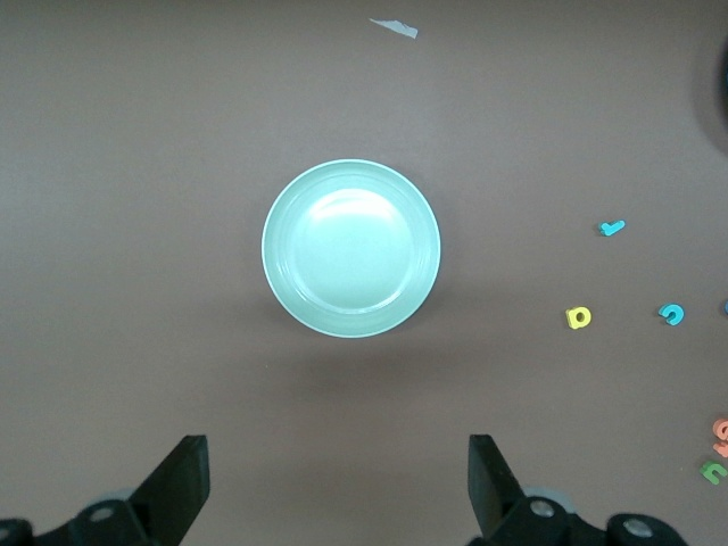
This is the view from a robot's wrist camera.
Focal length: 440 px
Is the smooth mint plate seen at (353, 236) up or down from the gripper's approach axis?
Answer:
Up.
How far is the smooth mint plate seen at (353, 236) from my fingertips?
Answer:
0.358 m.
